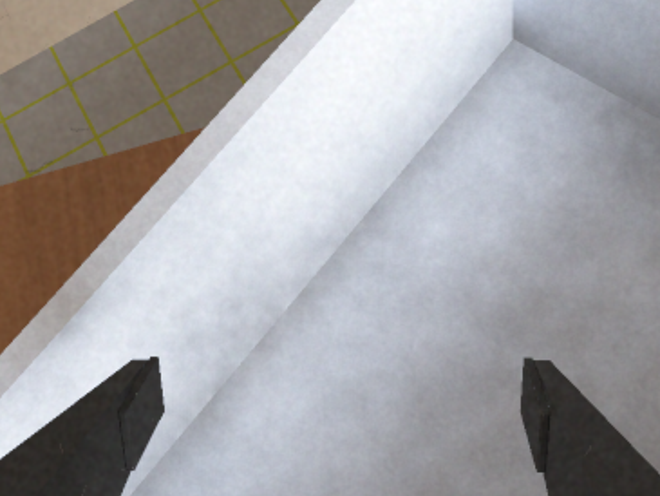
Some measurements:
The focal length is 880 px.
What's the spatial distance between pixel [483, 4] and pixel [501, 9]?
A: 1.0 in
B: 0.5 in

B

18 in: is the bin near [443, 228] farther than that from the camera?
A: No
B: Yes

A

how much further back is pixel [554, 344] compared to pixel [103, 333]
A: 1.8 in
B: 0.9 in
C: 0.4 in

A

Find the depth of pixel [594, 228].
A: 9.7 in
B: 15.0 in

A

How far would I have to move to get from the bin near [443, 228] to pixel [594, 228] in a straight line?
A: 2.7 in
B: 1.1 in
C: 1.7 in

C

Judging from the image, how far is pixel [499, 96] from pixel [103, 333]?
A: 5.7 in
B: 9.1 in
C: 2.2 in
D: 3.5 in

A

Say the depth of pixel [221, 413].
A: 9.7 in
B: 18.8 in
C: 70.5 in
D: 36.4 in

A

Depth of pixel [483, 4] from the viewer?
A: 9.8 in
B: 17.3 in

A

